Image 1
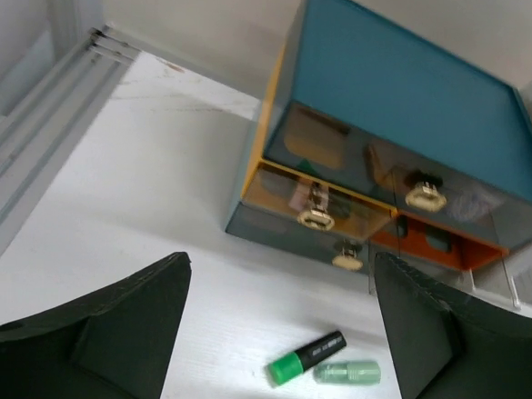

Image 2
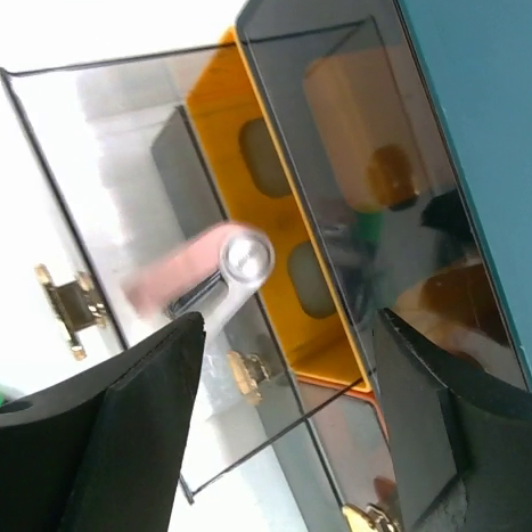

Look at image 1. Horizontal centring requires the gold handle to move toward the left.
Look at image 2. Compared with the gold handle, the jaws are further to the right in the image.
